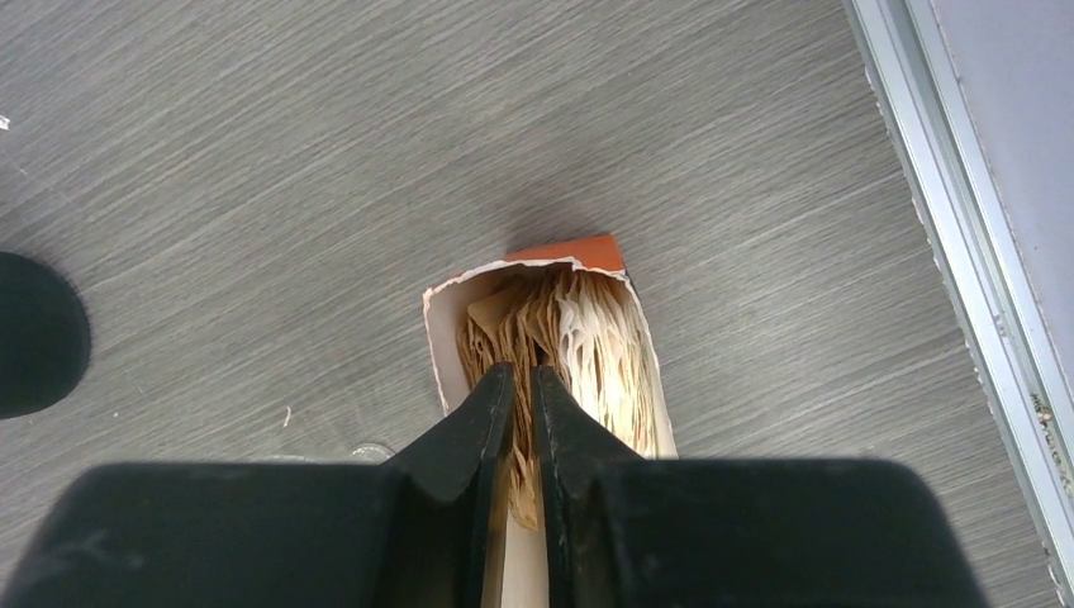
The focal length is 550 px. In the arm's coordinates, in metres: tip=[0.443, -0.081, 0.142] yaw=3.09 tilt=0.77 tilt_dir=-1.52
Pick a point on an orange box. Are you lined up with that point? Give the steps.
Orange box: pixel (456, 290)
Going straight down, the gripper lands at: (548, 319)
Error right in the picture ≈ -0.018 m
Error up in the picture ≈ 0.024 m
Picture right, in the arm's axes = (cos(yaw), sin(yaw)) = (cos(3.09), sin(3.09)) = (-0.999, 0.052)
Picture up, in the arm's axes = (-sin(yaw), cos(yaw)) = (-0.052, -0.999)
Move = error right × picture right + error up × picture up = -0.018 × (-0.999, 0.052) + 0.024 × (-0.052, -0.999) = (0.017, -0.025) m
Target = tip + move = (0.443, -0.081) + (0.017, -0.025) = (0.460, -0.106) m
Distance to move = √(0.017² + (-0.025)²) = 0.030 m
Lined up (within 0.02 m)? 0.030 ≥ 0.02, so no
